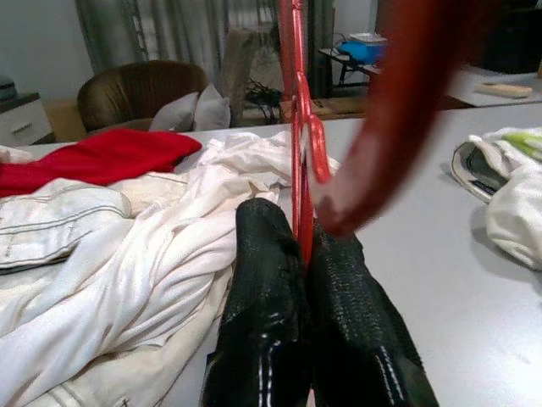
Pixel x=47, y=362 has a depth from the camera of 17cm.
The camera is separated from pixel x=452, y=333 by 24cm.
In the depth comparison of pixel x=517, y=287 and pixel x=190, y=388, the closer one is pixel x=190, y=388.
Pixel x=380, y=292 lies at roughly 7cm from the camera.
